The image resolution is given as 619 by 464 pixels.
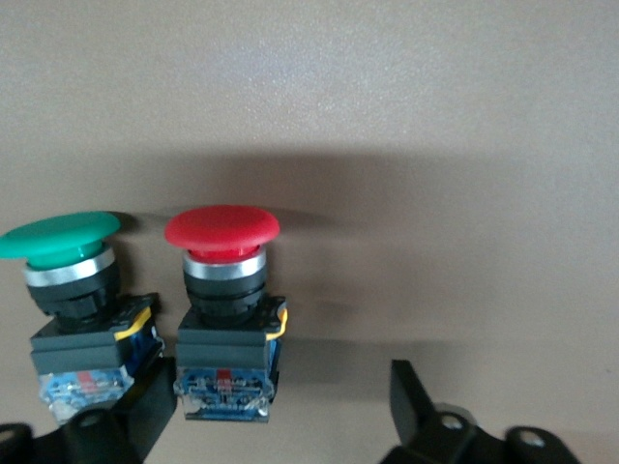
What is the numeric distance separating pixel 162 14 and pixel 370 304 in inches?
5.26

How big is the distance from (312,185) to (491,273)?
8.1 cm

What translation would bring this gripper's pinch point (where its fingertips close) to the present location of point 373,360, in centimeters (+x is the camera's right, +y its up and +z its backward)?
(3.8, 0.4, 0.0)

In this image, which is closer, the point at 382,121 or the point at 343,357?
the point at 382,121

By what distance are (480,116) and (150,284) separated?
0.479 feet

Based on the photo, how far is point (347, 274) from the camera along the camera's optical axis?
0.15m

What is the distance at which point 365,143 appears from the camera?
139 mm

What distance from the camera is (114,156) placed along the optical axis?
0.469 ft

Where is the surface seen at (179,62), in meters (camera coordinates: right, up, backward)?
(-0.048, 0.062, -0.133)

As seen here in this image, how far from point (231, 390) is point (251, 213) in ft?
0.22

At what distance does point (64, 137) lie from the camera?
14.1 cm

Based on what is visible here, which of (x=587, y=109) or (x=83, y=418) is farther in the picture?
(x=587, y=109)

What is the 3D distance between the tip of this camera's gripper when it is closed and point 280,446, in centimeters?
4.4

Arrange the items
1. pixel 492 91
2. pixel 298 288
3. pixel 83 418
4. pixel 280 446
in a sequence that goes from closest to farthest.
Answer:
1. pixel 83 418
2. pixel 492 91
3. pixel 298 288
4. pixel 280 446

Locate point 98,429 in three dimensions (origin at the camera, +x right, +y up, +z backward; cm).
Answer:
(-5.9, -5.4, -10.3)

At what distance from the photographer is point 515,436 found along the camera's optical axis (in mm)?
98

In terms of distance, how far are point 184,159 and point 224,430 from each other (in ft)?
0.41

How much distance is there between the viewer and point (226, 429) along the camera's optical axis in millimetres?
176

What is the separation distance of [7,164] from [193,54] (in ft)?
0.28

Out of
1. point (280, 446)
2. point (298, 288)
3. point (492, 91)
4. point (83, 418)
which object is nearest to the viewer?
point (83, 418)

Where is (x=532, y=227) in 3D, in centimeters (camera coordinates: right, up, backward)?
(8.7, 0.2, -14.6)

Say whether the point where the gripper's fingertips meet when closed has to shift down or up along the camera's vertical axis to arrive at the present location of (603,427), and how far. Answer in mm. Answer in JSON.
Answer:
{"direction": "down", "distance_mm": 29}

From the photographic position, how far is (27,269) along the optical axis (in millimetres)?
126

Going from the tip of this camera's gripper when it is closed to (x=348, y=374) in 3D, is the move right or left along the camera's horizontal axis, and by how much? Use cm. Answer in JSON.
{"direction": "right", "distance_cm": 2.7}

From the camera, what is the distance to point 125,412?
4.47 inches

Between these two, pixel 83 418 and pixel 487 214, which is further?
pixel 487 214

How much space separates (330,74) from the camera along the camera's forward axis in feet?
0.44
